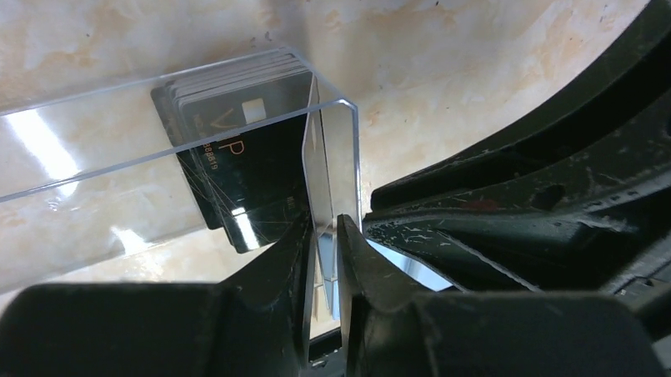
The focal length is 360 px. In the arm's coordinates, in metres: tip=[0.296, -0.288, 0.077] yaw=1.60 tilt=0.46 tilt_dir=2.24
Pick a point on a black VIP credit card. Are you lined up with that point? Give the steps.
Black VIP credit card: pixel (242, 170)
Going straight down, the gripper lands at: (304, 190)
Gap right in the picture ≈ -0.027 m
Gap up in the picture ≈ 0.016 m
Picture right, in the arm's axes = (cos(yaw), sin(yaw)) = (cos(1.60), sin(1.60)) = (-0.029, 1.000)
Picture up, in the arm's axes = (-sin(yaw), cos(yaw)) = (-1.000, -0.029)
Move = gap right × picture right + gap up × picture up = -0.027 × (-0.029, 1.000) + 0.016 × (-1.000, -0.029) = (-0.015, -0.027) m
New position = tip + move = (0.296, -0.288) + (-0.015, -0.027) = (0.281, -0.315) m
Length of the move = √((-0.015)² + (-0.027)²) = 0.031 m
Lined up (within 0.02 m)? 0.031 ≥ 0.02, so no
